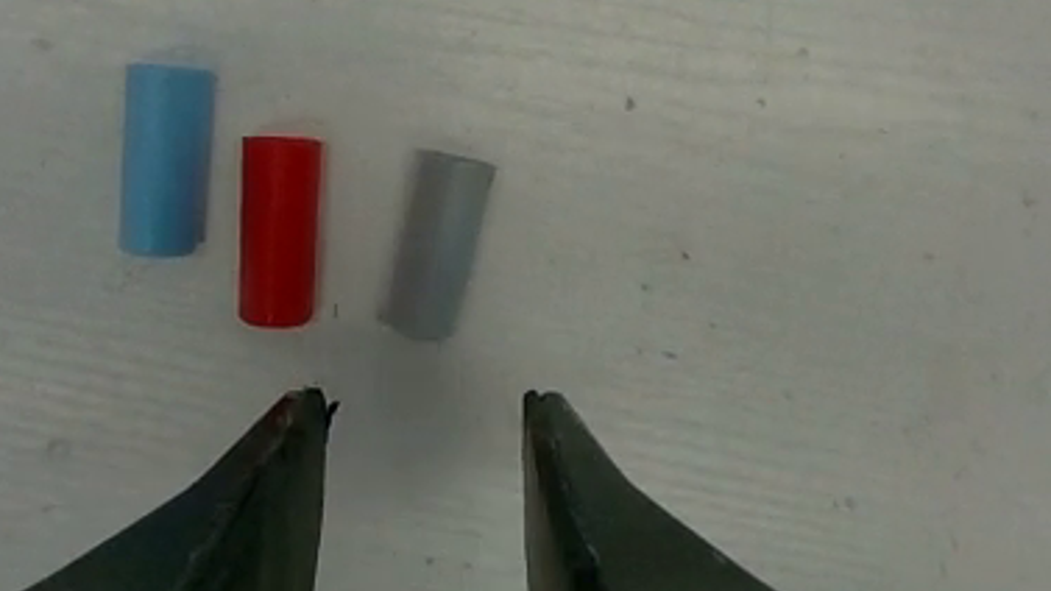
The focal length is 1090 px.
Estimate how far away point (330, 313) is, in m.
0.183
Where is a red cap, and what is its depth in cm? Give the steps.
Pixel: (280, 168)
Edge pixels: (276, 328), (283, 138)
Size in pixels = sqrt((283 - 276)^2 + (328 - 138)^2) = 190 px
Physical size ≈ 3.1 cm
Depth = focal length * physical size / size in pixels = 1090 * 3.1 / 190 = 17.8 cm
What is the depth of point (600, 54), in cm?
18.3
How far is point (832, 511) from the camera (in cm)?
19.8
